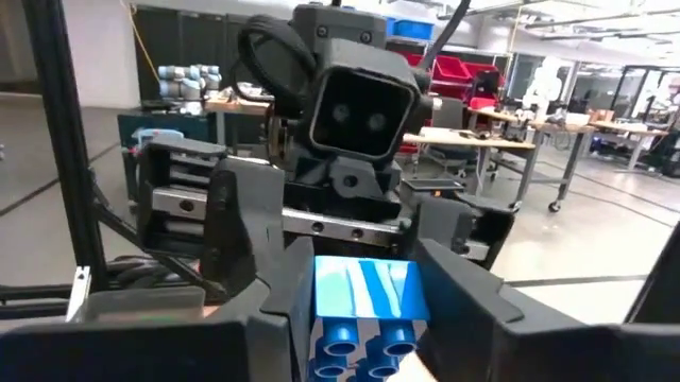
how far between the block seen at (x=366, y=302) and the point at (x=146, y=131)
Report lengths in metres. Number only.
2.72
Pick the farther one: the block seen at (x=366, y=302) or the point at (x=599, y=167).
point at (x=599, y=167)
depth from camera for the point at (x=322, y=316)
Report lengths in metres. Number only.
0.09
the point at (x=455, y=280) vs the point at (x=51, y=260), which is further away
point at (x=51, y=260)
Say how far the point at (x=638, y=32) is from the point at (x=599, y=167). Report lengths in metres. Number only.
2.11
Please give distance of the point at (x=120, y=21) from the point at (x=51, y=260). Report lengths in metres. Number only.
3.89
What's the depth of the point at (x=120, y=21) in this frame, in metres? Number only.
4.70
